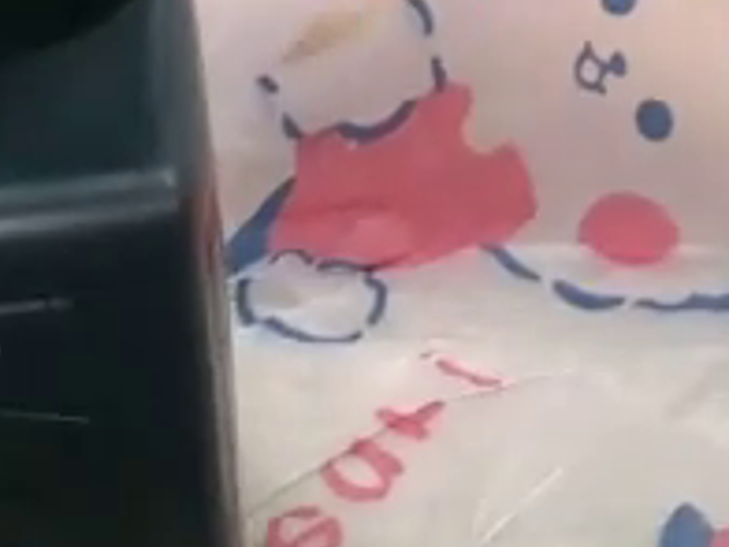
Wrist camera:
Pixel (79, 9) lies at roughly 8cm from the camera.
Along the camera's viewing axis, pixel (299, 80) is 23cm out.
As far as I can tell, pixel (236, 53) is 23cm from the camera.
Along the camera's viewing axis, pixel (615, 422) is 19cm out.
Looking through the camera, pixel (184, 381) is about 8cm away.
